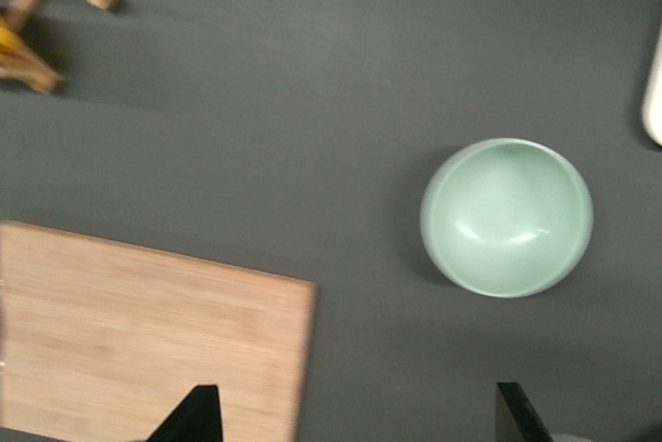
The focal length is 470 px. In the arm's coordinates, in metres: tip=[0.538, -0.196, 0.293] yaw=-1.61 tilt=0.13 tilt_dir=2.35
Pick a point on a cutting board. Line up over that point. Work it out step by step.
Cutting board: at (114, 327)
Where the gripper would land: (405, 244)
Error right in the picture ≈ -0.306 m
Error up in the picture ≈ -0.087 m
Picture right, in the arm's axes = (cos(yaw), sin(yaw)) = (cos(-1.61), sin(-1.61)) = (-0.039, -0.999)
Picture up, in the arm's axes = (-sin(yaw), cos(yaw)) = (0.999, -0.039)
Move = error right · picture right + error up · picture up = -0.306 · (-0.039, -0.999) + (-0.087) · (0.999, -0.039) = (-0.075, 0.309) m
Target = tip + move = (0.538, -0.196) + (-0.075, 0.309) = (0.463, 0.113) m
Distance to move = √((-0.075)² + 0.309²) = 0.318 m
Lined up already (within 0.02 m)? 0.318 ≥ 0.02, so no
